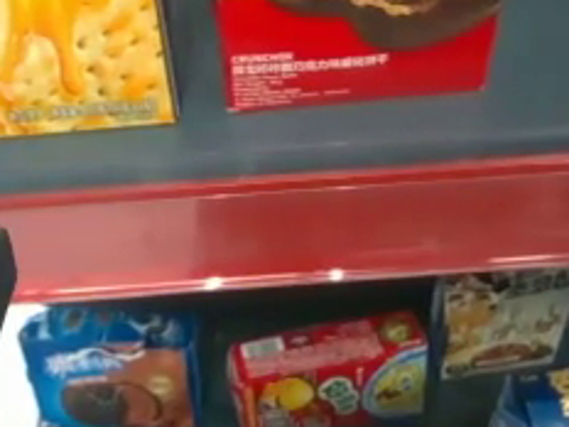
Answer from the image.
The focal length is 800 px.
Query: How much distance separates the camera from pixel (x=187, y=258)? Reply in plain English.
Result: Measured from the camera, pixel (x=187, y=258) is 0.288 m away.
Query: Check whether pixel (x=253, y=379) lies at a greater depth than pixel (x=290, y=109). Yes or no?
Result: Yes.
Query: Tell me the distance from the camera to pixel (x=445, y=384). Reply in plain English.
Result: Relative to the camera, pixel (x=445, y=384) sits at a depth of 0.654 m.
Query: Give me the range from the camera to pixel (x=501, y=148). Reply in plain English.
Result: The scene depth at pixel (x=501, y=148) is 0.292 m.
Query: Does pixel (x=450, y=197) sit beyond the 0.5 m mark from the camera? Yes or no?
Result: No.
